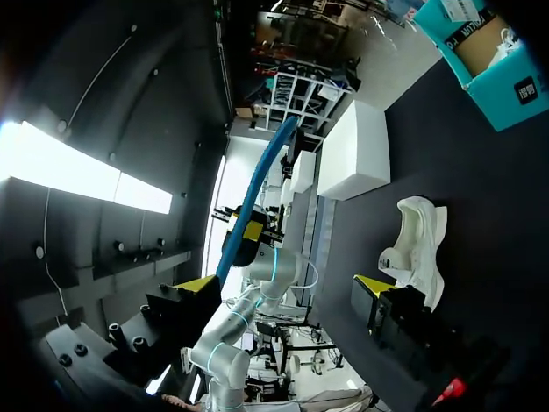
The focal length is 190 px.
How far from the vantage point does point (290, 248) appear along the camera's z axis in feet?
6.783

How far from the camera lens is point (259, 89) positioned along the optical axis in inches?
124.10

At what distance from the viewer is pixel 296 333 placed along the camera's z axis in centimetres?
335.3

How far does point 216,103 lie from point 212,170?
1.854m

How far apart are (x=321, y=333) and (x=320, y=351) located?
94.1cm

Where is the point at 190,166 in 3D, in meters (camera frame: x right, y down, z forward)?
(-2.350, -1.095, 4.707)

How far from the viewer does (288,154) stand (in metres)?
4.208

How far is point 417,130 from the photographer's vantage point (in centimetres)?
38.4

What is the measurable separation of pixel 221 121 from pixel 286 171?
2555mm

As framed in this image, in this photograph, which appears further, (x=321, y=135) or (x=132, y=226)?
(x=321, y=135)

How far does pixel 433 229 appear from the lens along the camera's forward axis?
0.894 feet

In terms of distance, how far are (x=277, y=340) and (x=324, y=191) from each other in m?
1.905

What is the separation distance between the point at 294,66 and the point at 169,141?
9.273 feet

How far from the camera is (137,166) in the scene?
2.399 meters

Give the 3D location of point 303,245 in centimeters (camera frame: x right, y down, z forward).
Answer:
(24.5, 33.7, 155.5)

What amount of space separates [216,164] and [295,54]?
351.6 centimetres

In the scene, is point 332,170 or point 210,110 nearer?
point 332,170

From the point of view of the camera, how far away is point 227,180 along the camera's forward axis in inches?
196.34

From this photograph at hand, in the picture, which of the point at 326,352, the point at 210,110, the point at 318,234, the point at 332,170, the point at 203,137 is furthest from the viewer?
the point at 203,137

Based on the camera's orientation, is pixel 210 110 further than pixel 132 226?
Yes

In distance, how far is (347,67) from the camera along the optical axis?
2502 millimetres

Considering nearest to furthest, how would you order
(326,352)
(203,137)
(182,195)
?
(326,352), (182,195), (203,137)

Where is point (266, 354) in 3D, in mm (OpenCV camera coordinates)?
(-292, 3816, 3613)
